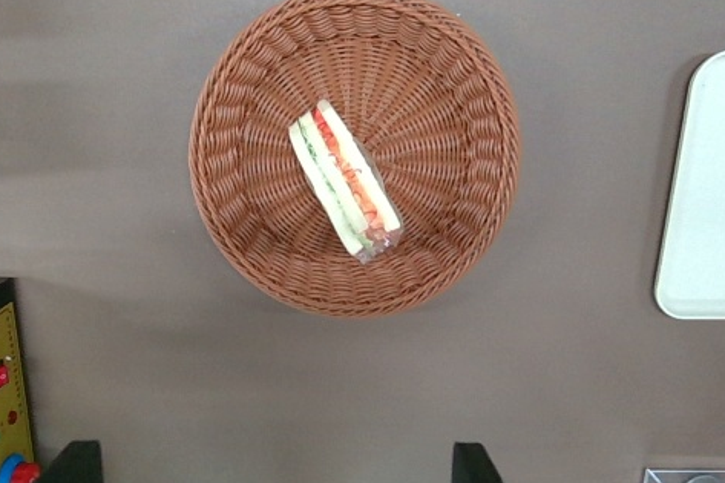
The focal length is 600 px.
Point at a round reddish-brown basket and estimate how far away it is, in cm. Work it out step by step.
Pixel: (411, 80)
Opposite edges: (190, 151), (518, 151)
Apparent size = 518 - 190 = 328 px
Physical size ≈ 29.0 cm
Depth = focal length · physical size / apparent size = 600 · 29.0 / 328 = 53.0 cm
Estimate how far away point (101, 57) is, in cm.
55.8
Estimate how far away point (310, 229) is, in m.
0.588
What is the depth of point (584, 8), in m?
0.542
